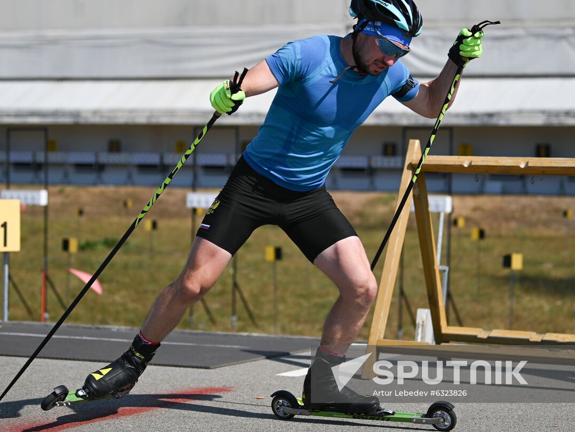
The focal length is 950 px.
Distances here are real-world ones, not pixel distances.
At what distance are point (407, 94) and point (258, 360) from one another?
308cm

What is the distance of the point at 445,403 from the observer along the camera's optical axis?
4849mm

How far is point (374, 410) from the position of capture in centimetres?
491

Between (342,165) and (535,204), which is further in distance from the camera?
(342,165)

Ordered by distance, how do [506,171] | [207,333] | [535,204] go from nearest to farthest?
[506,171], [207,333], [535,204]

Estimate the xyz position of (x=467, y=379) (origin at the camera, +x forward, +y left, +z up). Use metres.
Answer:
(6.42, -1.22, -1.10)

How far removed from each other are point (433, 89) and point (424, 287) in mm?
10571

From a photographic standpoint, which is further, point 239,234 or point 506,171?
point 506,171

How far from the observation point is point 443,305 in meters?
6.98

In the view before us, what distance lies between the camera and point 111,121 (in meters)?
31.2

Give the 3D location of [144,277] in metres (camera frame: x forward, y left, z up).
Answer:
(15.93, 2.41, -1.03)

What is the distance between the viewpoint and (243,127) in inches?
1201

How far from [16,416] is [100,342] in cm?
346

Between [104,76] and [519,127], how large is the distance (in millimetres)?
14224

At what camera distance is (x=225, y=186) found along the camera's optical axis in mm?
5037

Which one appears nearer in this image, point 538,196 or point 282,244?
point 282,244

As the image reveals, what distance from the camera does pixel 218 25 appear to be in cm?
3165

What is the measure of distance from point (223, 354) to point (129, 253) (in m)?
11.3

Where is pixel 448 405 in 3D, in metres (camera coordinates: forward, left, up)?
(4.83, -0.82, -0.96)

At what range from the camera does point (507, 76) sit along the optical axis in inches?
1154

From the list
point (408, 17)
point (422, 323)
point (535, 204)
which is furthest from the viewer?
point (535, 204)

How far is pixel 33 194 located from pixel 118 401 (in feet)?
22.6

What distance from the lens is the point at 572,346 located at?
7.16 meters
